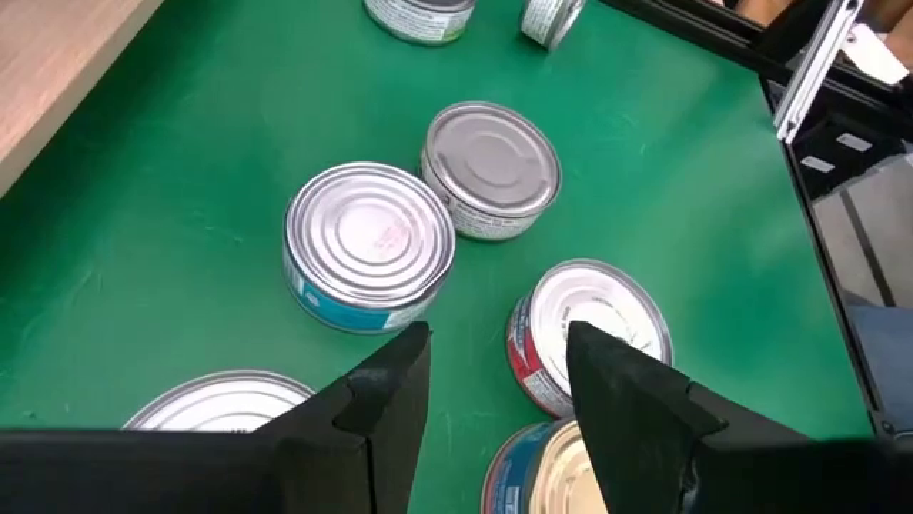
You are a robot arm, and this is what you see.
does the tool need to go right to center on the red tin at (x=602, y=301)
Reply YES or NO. YES.
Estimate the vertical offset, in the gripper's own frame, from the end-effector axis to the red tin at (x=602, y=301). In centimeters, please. down by 4.9
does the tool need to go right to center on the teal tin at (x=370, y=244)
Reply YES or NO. NO.
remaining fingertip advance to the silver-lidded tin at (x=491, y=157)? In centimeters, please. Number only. 18.3
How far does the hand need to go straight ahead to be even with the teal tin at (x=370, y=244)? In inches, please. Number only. 4.4
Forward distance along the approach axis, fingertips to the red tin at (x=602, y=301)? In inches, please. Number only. 5.0
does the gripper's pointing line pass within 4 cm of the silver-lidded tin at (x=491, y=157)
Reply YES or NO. YES.
